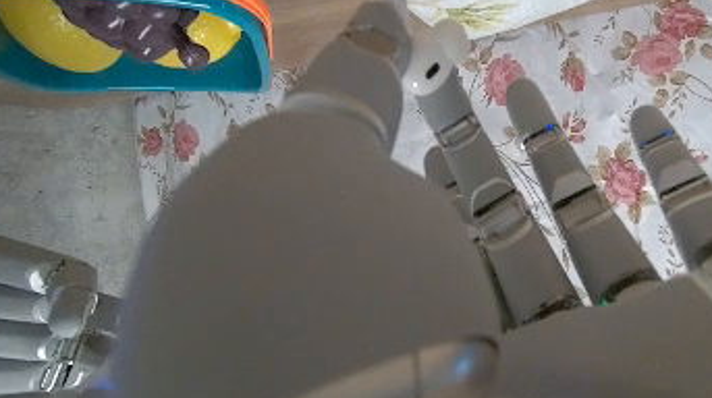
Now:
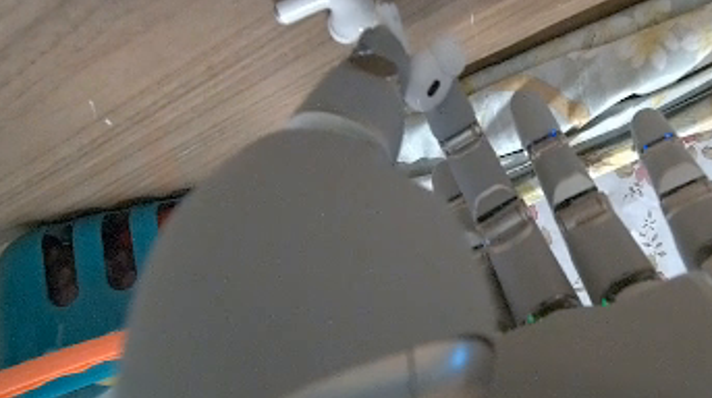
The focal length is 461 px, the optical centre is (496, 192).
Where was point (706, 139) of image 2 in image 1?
[707, 36]
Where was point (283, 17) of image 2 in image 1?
out of view
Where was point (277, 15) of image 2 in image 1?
out of view
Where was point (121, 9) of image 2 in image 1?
out of view
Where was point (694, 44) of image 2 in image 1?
out of view
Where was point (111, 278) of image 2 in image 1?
out of view
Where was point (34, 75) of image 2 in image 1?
out of view
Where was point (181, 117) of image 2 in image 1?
out of view
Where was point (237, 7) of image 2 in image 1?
out of view
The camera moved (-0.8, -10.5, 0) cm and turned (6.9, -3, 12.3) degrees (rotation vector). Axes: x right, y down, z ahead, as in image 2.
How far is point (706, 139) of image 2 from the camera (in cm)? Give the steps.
In image 1: (707, 36)
Lens distortion: small, but non-square pixels can throw off triangulation
Estimated depth ≈ 59.1 cm
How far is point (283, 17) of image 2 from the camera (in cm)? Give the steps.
In image 1: out of view, so can't triangulate
Estimated depth ≈ 15.0 cm
